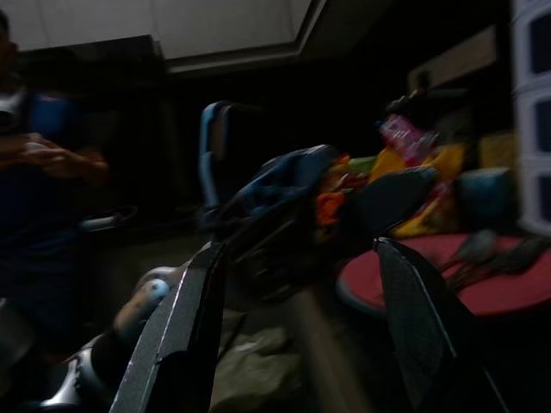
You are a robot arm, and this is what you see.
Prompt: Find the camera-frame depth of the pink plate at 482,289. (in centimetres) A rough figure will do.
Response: Maybe 32 cm.

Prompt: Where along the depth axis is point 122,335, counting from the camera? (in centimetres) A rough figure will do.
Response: It's about 29 cm away.

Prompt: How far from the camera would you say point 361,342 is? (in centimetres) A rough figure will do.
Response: 33 cm or so.

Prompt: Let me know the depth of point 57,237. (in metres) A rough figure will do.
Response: Approximately 0.97 m.

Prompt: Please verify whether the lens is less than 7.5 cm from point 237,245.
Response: Nope

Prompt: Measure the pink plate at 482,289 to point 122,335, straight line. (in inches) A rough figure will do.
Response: roughly 13 in

